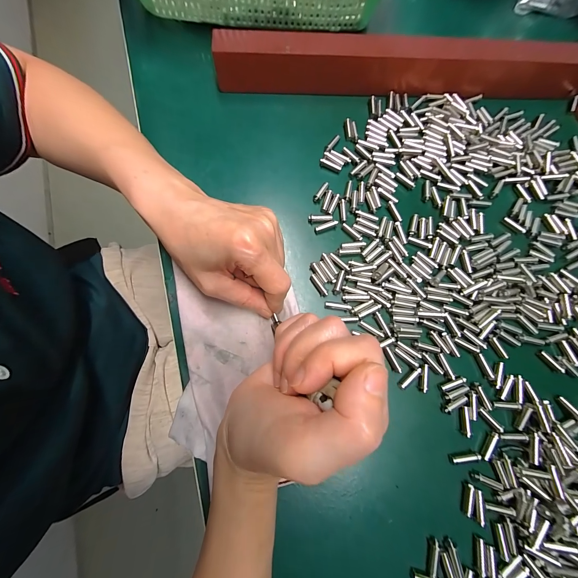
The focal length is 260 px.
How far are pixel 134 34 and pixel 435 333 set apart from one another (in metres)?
0.42

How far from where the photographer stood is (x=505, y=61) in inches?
9.69

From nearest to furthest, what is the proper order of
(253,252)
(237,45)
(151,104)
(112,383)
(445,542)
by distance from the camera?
(253,252) < (445,542) < (237,45) < (151,104) < (112,383)

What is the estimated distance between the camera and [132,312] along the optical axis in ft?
1.19

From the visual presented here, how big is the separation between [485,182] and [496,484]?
0.821 ft

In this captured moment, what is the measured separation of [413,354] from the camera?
0.668ft

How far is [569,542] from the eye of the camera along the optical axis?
16.9 cm

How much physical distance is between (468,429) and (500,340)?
0.07m

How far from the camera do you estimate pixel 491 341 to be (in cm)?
20.9

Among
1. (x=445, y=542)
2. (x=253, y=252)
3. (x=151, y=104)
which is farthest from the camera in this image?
(x=151, y=104)

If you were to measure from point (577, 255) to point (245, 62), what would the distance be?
0.34 meters

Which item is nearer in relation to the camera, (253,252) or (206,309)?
(253,252)

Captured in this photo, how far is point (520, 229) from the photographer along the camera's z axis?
23.6 centimetres

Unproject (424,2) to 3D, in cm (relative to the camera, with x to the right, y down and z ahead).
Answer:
(17.3, -36.8, 33.4)

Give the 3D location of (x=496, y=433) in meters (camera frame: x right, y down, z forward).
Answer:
(0.152, 0.106, 0.192)

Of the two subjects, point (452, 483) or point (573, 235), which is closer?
point (452, 483)

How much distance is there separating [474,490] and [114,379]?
1.226ft

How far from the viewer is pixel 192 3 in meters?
0.25

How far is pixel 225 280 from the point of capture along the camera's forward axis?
183mm

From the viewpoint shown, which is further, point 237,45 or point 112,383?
point 112,383

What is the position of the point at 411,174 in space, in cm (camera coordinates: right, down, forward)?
(11.5, -10.8, 24.7)

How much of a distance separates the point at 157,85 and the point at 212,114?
0.06 metres

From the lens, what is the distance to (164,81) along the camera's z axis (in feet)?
0.88
